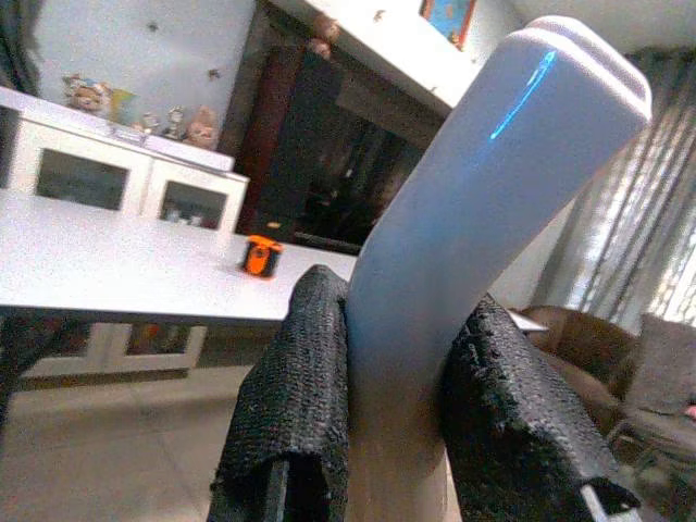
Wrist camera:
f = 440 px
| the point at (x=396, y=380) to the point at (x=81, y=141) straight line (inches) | 53.7 |
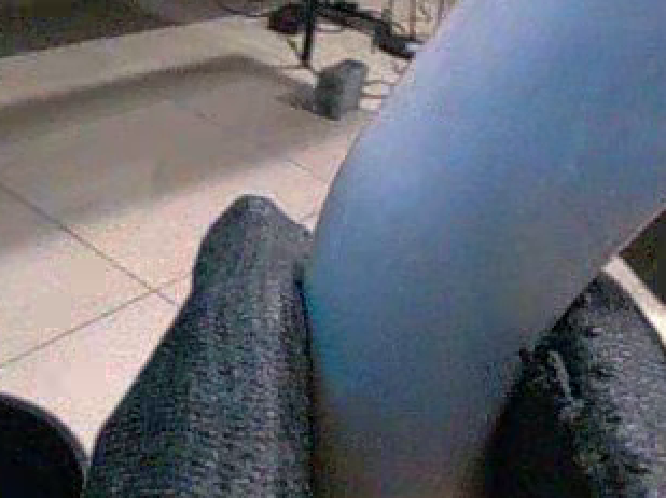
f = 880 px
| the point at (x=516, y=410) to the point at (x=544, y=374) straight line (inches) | 0.2 |
